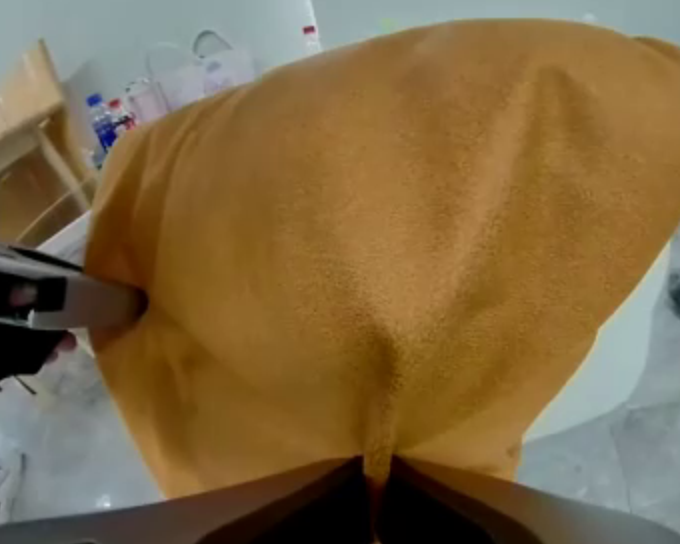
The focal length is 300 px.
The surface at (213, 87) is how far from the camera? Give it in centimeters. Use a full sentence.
Relative to the camera, the surface at (213, 87) sits at a depth of 91.0 centimeters.
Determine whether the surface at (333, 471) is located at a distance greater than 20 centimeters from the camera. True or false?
false
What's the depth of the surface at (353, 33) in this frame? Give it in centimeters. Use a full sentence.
In camera coordinates, the surface at (353, 33) has a depth of 80.8 centimeters.
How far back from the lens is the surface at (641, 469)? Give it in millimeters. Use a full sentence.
Along the camera's viewing axis, the surface at (641, 469) is 311 millimeters out.
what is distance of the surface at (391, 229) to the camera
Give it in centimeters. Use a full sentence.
The surface at (391, 229) lies at roughly 10.9 centimeters from the camera.
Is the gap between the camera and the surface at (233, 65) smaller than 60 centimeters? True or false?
false
